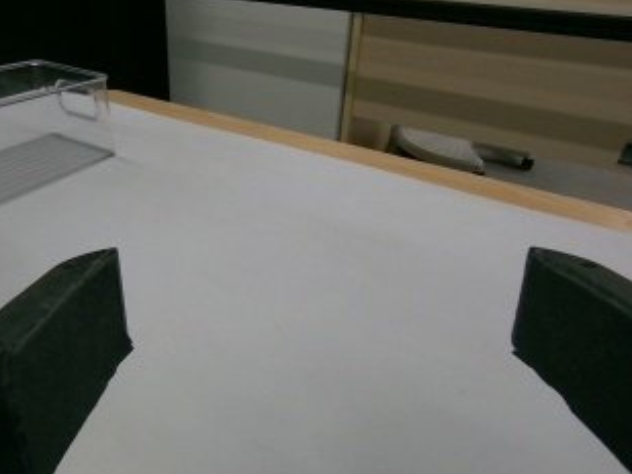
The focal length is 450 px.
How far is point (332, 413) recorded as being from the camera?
7.85 inches

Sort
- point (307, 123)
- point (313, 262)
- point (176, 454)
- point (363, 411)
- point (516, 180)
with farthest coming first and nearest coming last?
point (516, 180) → point (307, 123) → point (313, 262) → point (363, 411) → point (176, 454)

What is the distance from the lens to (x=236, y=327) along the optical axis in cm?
23.7

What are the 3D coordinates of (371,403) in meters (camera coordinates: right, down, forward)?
(0.025, 0.076, 0.206)

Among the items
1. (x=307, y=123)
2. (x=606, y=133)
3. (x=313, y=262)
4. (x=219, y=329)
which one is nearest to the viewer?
(x=219, y=329)

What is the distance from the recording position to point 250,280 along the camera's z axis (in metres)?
0.273

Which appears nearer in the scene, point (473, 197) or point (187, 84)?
point (473, 197)

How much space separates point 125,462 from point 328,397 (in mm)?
90

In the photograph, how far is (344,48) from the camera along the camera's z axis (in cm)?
141.3

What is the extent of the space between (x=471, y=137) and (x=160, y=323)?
4.450 ft

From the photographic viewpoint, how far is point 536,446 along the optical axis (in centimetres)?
19.5

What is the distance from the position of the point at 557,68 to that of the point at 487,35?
0.659 ft

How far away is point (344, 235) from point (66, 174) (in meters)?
0.247

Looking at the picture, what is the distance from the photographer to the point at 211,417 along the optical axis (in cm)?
19.1

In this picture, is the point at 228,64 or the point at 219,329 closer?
the point at 219,329

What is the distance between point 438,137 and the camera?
2.030 m

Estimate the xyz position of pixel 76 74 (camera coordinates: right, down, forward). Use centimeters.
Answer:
(-21.5, -14.6, 38.2)

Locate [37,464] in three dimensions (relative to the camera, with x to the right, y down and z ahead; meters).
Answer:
(-0.041, 0.034, 0.062)

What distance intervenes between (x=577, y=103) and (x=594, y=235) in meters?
1.083

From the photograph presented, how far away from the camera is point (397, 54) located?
1383 mm

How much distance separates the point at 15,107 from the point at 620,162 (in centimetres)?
142.8

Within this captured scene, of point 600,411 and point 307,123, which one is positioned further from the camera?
point 307,123

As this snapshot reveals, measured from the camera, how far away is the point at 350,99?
1.514m
